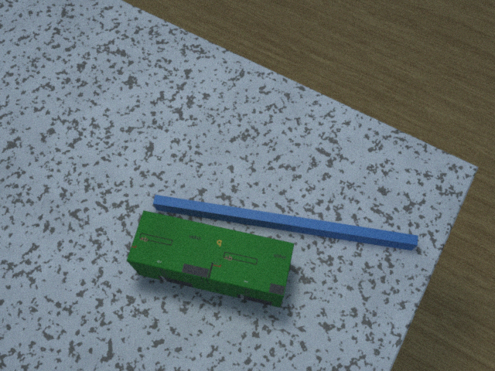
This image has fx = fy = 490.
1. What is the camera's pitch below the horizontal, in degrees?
67
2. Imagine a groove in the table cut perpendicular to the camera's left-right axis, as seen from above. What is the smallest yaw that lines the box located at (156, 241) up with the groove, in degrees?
77
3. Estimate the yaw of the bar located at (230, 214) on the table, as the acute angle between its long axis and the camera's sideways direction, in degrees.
9
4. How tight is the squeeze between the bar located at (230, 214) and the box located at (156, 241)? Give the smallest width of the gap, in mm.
23
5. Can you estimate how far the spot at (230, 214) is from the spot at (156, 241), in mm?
92
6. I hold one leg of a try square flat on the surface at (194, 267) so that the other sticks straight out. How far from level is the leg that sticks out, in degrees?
90
